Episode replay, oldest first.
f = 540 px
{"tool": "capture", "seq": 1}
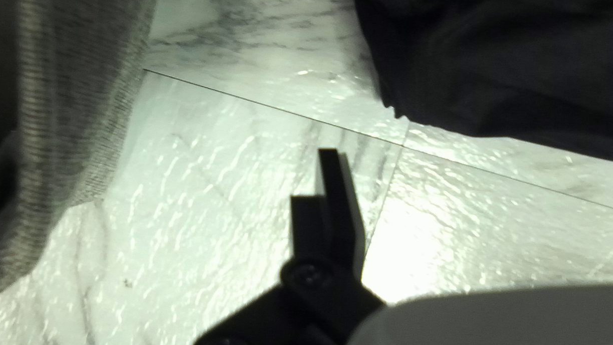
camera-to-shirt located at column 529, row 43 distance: 10.1 in
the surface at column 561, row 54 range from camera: 10.4 in
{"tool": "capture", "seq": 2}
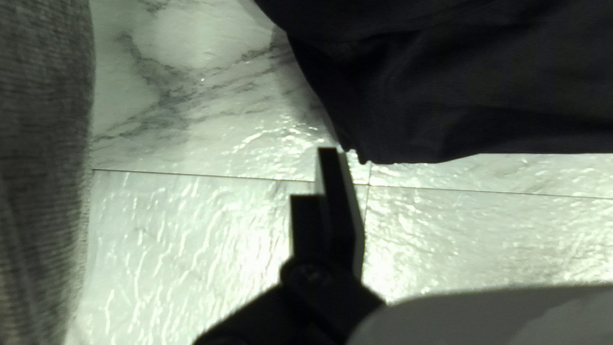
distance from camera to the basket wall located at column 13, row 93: 4.4 in
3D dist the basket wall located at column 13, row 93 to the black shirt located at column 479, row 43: 8.2 in
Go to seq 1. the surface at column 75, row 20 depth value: 5.2 in
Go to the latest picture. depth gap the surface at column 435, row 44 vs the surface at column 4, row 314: 6.0 in
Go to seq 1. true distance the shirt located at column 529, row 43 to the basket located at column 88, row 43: 7.9 in
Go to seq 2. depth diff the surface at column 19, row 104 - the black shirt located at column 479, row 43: -5.7 in
